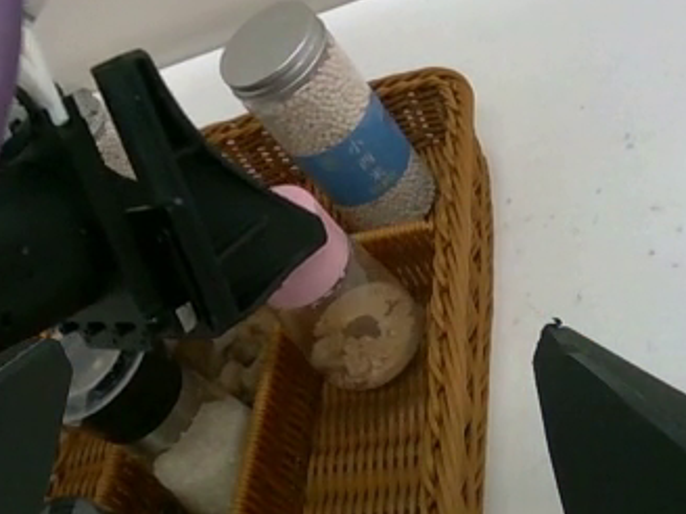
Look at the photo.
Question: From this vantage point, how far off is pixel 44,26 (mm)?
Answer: 812

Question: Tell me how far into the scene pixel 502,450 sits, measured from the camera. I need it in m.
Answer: 0.403

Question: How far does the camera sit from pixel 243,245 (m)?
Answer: 0.315

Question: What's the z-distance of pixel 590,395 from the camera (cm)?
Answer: 11.8

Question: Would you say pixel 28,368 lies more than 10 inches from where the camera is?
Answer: no

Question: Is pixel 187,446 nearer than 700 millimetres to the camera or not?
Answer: yes

